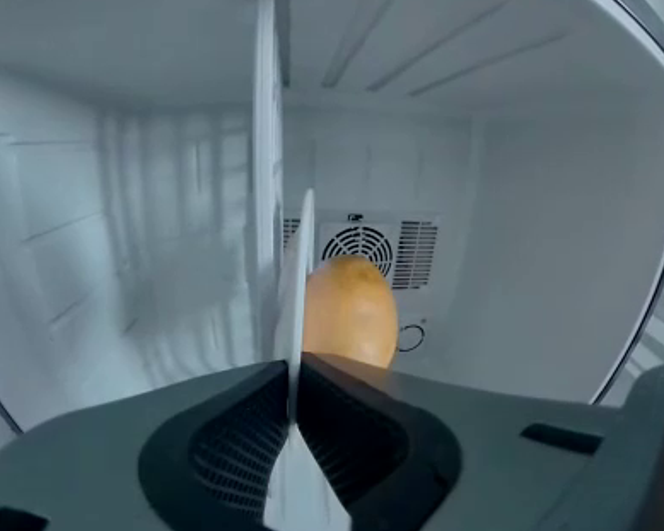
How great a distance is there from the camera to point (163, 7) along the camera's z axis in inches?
2.16

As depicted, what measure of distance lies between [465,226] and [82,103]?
15.56 inches

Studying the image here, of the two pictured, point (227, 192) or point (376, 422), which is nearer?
point (376, 422)

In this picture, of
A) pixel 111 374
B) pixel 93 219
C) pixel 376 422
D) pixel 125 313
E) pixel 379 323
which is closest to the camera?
pixel 376 422

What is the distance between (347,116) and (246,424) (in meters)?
0.253

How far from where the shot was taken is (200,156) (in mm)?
217

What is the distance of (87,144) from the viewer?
0.136 metres

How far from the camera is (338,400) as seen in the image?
0.086 m

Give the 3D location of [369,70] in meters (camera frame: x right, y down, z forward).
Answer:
(0.029, -0.127, 0.142)

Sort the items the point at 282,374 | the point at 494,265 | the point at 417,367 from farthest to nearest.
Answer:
the point at 417,367 > the point at 494,265 > the point at 282,374

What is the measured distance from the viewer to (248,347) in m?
0.315

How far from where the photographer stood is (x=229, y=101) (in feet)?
0.631

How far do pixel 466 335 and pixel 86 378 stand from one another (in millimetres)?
395

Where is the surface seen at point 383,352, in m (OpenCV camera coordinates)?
(0.028, 0.047, 0.138)

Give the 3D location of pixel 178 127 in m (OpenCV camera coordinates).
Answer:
(-0.148, -0.133, 0.200)

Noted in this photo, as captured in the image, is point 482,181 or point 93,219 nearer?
point 93,219

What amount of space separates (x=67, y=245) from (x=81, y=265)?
0.075 ft

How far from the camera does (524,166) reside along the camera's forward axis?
0.200 metres

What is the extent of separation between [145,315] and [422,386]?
0.292m

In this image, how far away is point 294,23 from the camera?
82 millimetres

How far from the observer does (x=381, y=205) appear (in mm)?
270

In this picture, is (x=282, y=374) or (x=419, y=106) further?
(x=419, y=106)

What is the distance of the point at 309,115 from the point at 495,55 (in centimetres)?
17.1
